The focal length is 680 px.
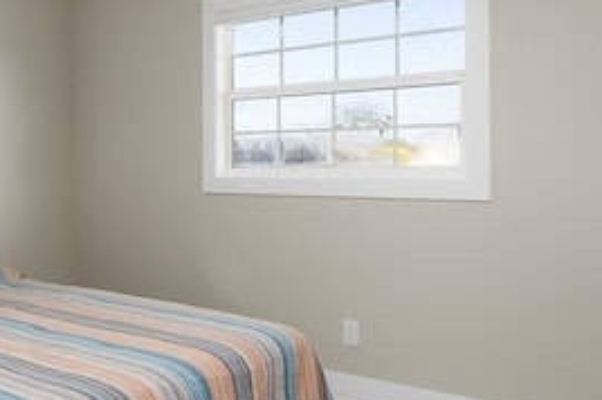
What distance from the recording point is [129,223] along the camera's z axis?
4141 mm

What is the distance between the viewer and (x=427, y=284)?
3.37 m

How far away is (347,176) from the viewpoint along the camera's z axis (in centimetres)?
360

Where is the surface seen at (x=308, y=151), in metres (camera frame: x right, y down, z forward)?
(0.02, -0.26, 3.74)

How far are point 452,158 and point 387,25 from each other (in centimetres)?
73

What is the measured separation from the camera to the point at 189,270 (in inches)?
156

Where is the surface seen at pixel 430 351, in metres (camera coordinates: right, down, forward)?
(0.57, 0.70, 3.39)

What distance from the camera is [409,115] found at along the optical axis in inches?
137

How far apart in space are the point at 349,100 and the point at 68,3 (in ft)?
6.72

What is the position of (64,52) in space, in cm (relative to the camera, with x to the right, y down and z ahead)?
(-156, -97, 424)

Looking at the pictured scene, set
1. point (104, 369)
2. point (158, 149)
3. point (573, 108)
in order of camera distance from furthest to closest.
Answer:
1. point (158, 149)
2. point (573, 108)
3. point (104, 369)

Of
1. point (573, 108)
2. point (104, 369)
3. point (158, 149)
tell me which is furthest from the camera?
point (158, 149)

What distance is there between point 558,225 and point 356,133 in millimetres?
1015

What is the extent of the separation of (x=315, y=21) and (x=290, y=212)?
1029 mm

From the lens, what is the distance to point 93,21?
13.8ft

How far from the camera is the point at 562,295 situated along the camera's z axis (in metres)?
3.14

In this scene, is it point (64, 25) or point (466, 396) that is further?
point (64, 25)

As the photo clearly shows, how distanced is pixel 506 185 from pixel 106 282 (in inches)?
95.7

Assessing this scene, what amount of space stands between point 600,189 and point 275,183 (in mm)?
1461

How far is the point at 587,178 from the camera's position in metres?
3.07

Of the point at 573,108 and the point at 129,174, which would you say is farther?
the point at 129,174

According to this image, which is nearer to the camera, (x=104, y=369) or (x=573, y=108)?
(x=104, y=369)

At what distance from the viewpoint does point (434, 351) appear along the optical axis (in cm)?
338
